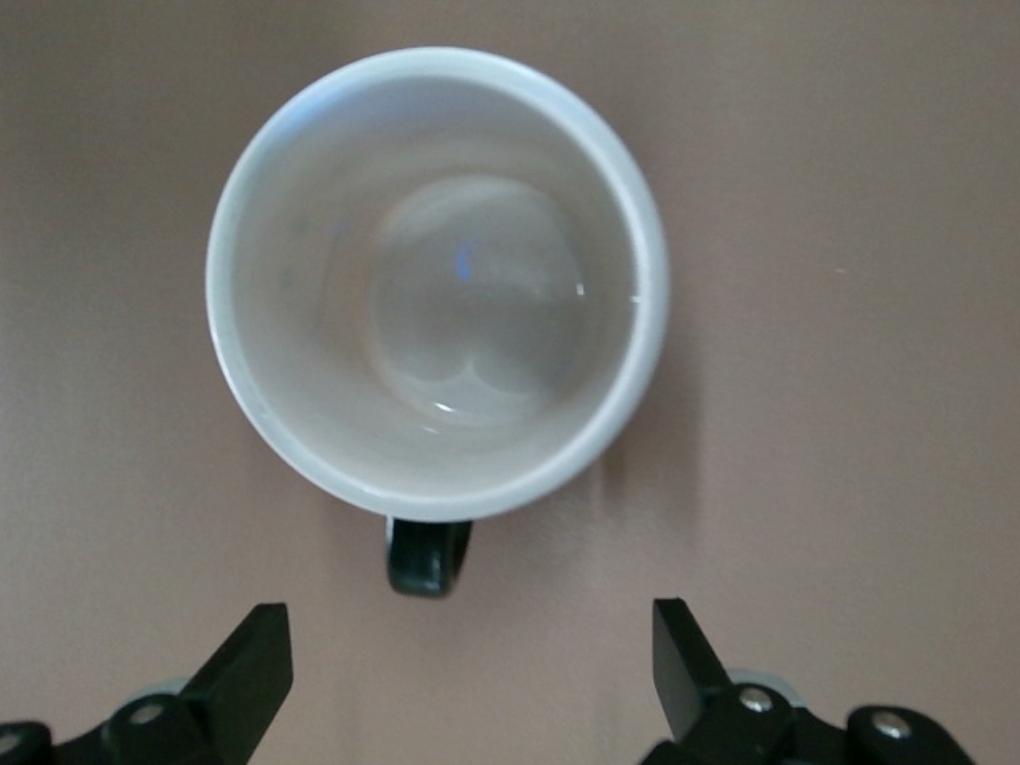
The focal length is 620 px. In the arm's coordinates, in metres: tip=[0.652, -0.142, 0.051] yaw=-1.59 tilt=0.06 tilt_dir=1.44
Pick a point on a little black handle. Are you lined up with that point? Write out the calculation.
Little black handle: pixel (427, 558)
Spot straight below the gripper: (490, 540)
Gap right in the image ~ -0.009 m
Gap up in the image ~ 0.019 m, after correcting for the viewing angle (in raw pixels, the point is below the landing spot)
Image right, in the arm's axes = (cos(yaw), sin(yaw)) = (cos(-1.59), sin(-1.59)) = (-0.019, -1.000)
Image up, in the arm's axes = (-sin(yaw), cos(yaw)) = (1.000, -0.019)
Move = gap right * image right + gap up * image up = -0.009 * (-0.019, -1.000) + 0.019 * (1.000, -0.019) = (0.019, 0.009) m
Target = tip + move = (0.652, -0.142) + (0.019, 0.009) = (0.671, -0.133) m
Distance to move = sqrt(0.019**2 + 0.009**2) = 0.021 m
Lined up (within 0.02 m)? 0.021 >= 0.02, so no
